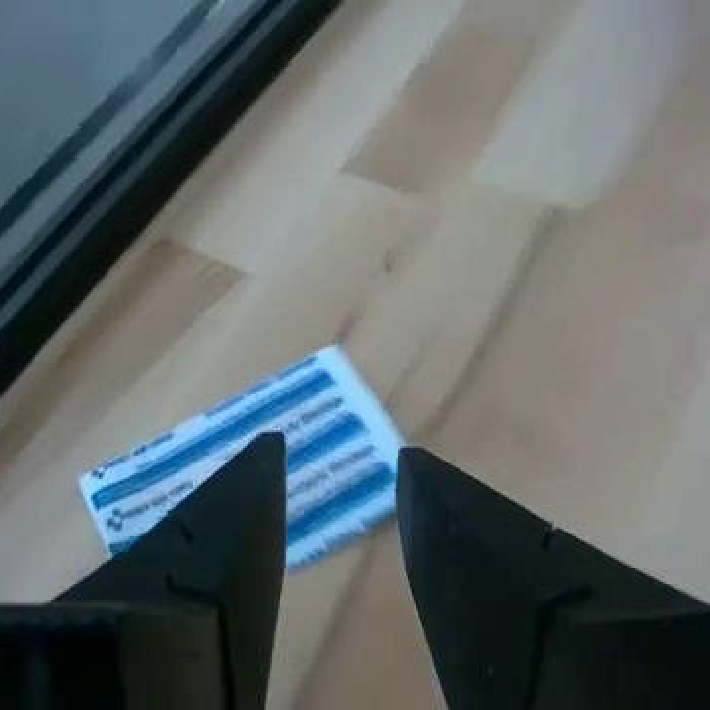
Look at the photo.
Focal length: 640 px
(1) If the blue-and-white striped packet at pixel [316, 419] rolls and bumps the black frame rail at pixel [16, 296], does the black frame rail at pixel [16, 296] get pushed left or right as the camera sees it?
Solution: left
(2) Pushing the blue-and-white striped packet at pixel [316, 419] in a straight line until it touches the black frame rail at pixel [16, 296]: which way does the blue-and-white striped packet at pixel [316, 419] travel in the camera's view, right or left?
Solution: left
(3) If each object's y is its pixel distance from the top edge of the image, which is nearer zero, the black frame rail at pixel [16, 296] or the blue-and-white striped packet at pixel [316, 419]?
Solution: the black frame rail
